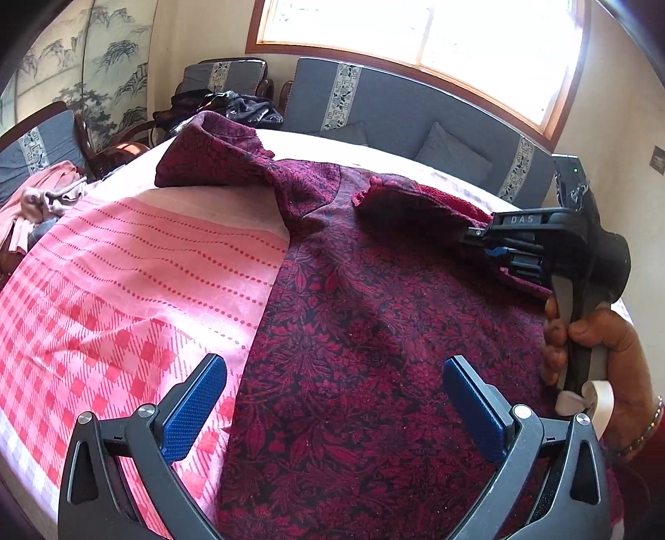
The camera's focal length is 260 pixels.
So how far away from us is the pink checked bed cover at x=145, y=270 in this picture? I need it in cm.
I'd estimate 17.6cm.

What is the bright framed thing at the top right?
window

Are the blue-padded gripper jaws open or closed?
open

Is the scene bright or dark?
bright

